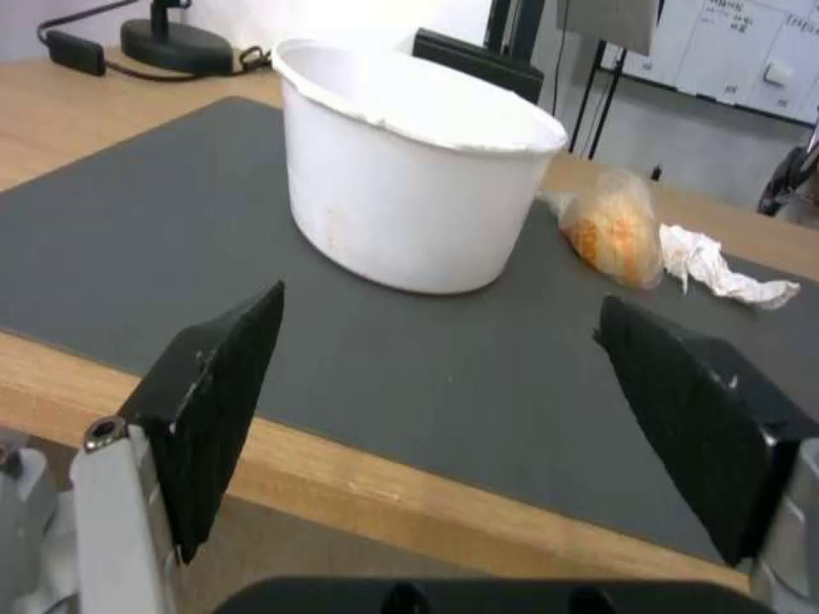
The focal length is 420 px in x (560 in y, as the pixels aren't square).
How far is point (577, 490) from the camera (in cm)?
19.7
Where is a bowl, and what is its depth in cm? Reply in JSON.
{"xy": [409, 170], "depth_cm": 23.6}
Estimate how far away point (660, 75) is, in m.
2.447
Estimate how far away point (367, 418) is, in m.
0.197
